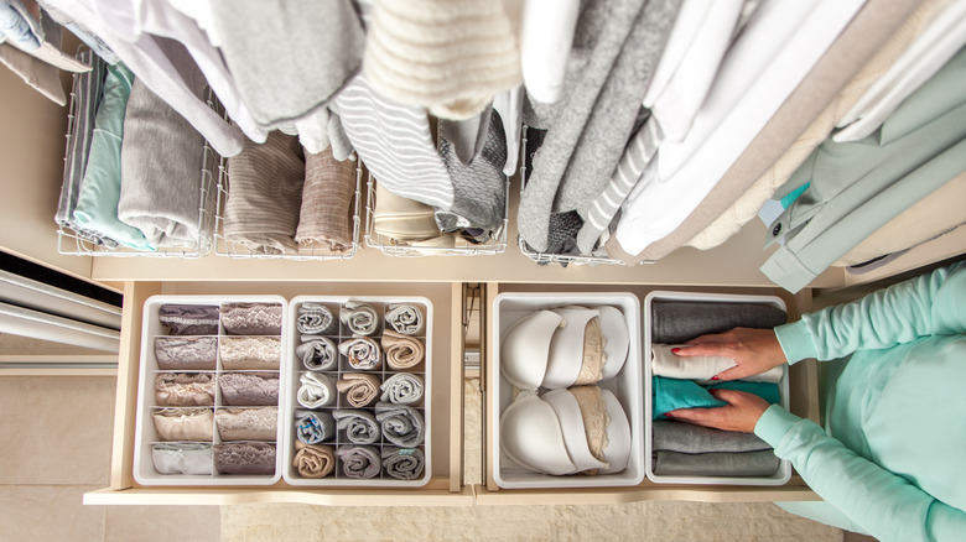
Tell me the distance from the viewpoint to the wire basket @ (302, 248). roughly 41.5 in
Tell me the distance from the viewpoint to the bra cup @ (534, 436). roughly 41.3 in
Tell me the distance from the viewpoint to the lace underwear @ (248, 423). roughly 43.6 in
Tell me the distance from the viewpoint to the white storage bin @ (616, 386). roughly 45.4 in
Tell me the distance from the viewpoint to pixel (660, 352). roughly 42.3 in
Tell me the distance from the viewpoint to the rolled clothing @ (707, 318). roughly 43.6 in
